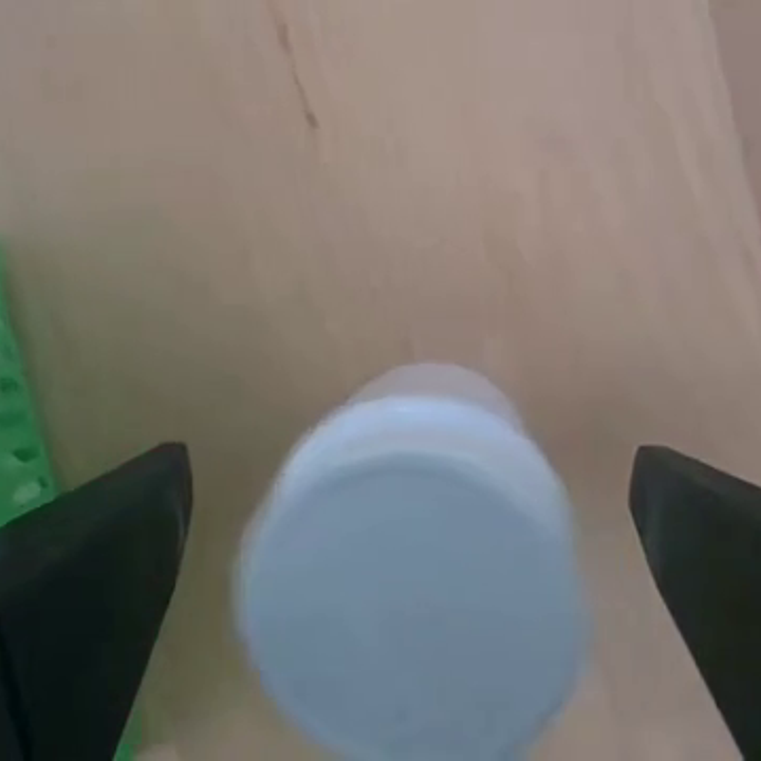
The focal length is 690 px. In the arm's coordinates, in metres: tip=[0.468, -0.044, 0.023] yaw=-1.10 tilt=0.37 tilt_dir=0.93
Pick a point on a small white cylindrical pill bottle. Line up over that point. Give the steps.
Small white cylindrical pill bottle: pixel (413, 569)
Where the gripper would land: (408, 494)
Gap right in the picture: about 0.004 m
Gap up in the picture: about 0.000 m
Picture right, in the arm's axes = (cos(yaw), sin(yaw)) = (cos(-1.10), sin(-1.10)) = (0.454, -0.891)
Picture up, in the arm's axes = (-sin(yaw), cos(yaw)) = (0.891, 0.454)
Move = gap right * picture right + gap up * picture up = 0.004 * (0.454, -0.891) + 0.000 * (0.891, 0.454) = (0.002, -0.004) m
Target = tip + move = (0.468, -0.044) + (0.002, -0.004) = (0.470, -0.048) m
Distance to move = sqrt(0.002^2 + (-0.004)^2) = 0.004 m
Already lined up (within 0.02 m)? 0.004 < 0.02, so yes
